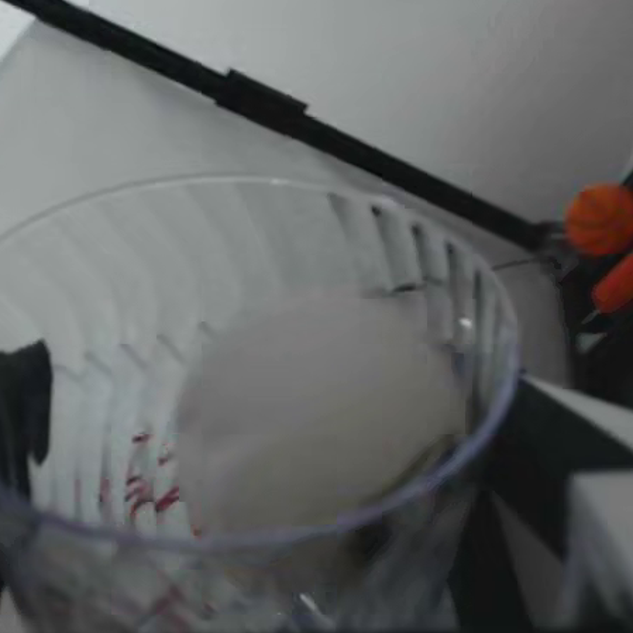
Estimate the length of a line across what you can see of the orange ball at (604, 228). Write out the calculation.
Real size ≈ 6.3 cm
Edges: (604, 185), (604, 254)
Size in pixels = 254 − 185 = 69 px
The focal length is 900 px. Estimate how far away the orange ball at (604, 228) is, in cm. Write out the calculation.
Depth = focal length × real size ÷ size in pixels = 900 × 6.3 ÷ 69 = 82.2 cm
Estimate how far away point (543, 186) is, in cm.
89.9
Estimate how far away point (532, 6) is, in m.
0.832
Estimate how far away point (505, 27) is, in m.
0.838
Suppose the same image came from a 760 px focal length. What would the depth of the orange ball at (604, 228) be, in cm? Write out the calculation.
Depth = focal length × real size ÷ size in pixels = 760 × 6.3 ÷ 69 = 69.4 cm
